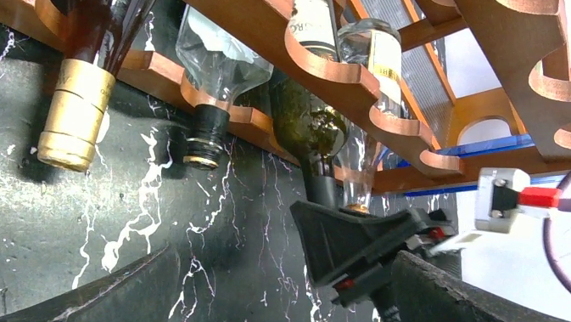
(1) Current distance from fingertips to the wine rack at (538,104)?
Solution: Estimated at 21.8cm.
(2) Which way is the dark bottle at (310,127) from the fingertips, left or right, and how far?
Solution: From here, 2.2cm to the right.
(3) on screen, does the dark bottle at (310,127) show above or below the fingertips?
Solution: The dark bottle at (310,127) appears above the fingertips in the 2D image.
